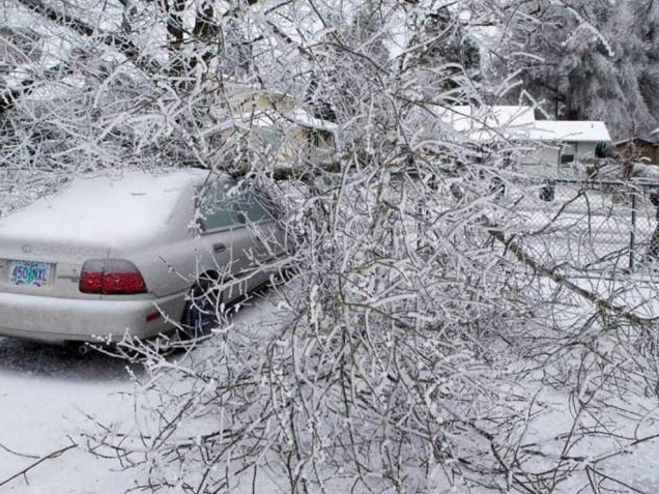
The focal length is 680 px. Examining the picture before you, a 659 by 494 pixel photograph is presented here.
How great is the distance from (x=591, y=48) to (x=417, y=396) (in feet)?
121

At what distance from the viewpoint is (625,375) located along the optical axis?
4446 millimetres

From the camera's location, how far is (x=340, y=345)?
9.45 feet

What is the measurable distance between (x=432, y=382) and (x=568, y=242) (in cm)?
231

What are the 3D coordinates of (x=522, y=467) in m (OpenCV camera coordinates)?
(0.99, 1.14, 3.54)

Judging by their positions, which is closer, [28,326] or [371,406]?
[371,406]

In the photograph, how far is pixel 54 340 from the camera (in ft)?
15.0

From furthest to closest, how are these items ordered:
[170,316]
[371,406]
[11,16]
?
[11,16]
[170,316]
[371,406]

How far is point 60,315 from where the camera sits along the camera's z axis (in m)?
4.47

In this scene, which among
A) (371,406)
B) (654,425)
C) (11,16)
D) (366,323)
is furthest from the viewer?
(11,16)

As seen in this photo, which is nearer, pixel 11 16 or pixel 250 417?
pixel 250 417

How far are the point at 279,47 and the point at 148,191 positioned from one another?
2196mm

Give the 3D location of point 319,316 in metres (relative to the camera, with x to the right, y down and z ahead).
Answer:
(-0.04, 0.28, 2.76)

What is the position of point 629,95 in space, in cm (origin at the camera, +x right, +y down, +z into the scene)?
(1623, -820, 3682)

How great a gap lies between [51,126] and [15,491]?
3856mm

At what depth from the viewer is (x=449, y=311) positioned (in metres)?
3.41

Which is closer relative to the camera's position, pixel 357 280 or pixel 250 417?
pixel 357 280

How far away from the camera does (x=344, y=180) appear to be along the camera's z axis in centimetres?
297

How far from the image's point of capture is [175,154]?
5.30 metres

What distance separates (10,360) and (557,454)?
383cm

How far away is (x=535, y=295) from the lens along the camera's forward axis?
4937 millimetres

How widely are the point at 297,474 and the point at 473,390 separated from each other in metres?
1.01

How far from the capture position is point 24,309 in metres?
4.53
